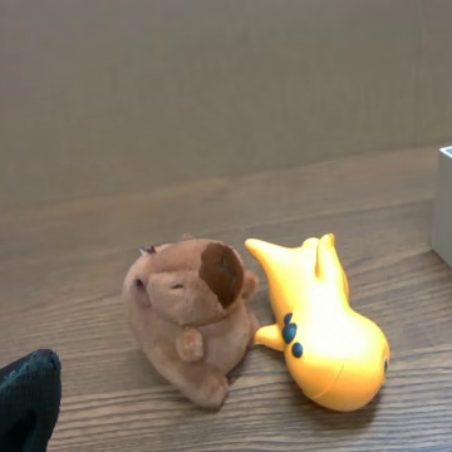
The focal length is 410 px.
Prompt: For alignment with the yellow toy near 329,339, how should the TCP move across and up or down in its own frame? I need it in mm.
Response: 38 to the right, 91 down

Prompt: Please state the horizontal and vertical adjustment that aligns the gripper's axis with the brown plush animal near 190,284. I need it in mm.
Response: 45 to the left, 67 down

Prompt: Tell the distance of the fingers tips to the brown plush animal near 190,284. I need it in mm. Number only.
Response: 157

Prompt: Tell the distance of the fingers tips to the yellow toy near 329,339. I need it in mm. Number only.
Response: 151

